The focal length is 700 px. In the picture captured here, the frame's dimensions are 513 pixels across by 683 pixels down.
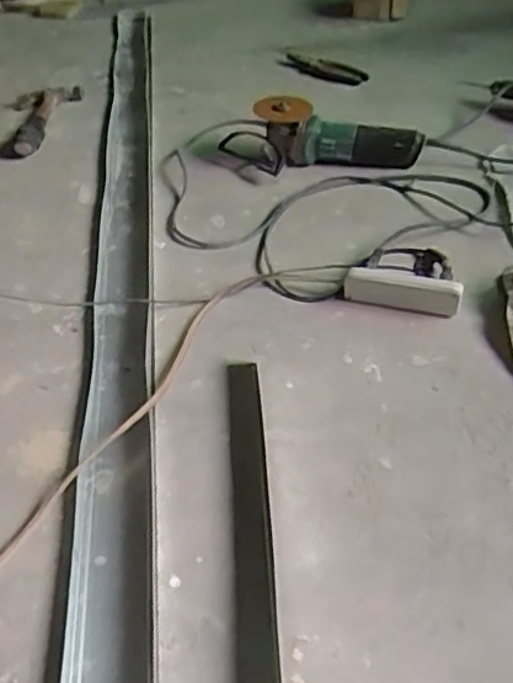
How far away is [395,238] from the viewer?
38.92 inches

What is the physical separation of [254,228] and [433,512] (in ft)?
1.836

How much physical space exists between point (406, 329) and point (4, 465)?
49.6 centimetres

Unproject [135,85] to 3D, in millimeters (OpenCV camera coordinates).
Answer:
(-261, -553, 1516)

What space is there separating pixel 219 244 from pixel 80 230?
0.222 metres

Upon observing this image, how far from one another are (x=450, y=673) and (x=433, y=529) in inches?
5.25

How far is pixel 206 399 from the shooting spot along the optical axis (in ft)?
2.617

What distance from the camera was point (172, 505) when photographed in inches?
27.62

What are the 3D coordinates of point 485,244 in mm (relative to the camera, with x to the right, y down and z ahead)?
(331, -141, 1030)

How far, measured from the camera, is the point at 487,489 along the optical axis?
0.697 m

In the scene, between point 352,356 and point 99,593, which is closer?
point 99,593

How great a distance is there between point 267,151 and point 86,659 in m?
0.848

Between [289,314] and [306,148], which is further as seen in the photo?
[306,148]

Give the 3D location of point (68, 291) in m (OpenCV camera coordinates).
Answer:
(-0.260, -0.070, 0.959)

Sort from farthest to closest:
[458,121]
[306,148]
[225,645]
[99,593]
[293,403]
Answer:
[458,121] > [306,148] > [293,403] > [99,593] > [225,645]

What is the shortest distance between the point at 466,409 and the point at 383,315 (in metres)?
0.177

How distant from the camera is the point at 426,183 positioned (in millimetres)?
1146

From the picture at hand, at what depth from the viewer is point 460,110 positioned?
1.443 m

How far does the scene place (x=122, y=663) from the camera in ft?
1.935

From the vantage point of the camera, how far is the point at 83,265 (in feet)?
3.292

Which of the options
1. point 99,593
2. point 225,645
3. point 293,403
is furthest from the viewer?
point 293,403

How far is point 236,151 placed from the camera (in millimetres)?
1210

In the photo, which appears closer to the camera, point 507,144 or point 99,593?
point 99,593
